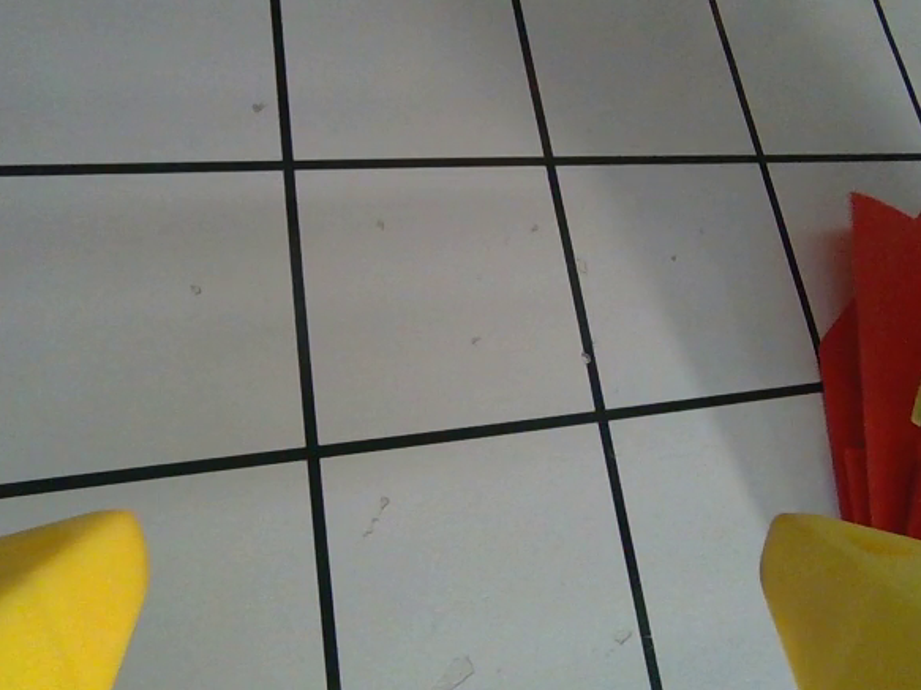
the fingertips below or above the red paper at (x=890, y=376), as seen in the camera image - Below.
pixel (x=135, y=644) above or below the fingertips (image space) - Below.
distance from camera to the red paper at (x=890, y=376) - 24.1cm.
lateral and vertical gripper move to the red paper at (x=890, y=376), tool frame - Right: 17.1cm, down: 5.6cm.
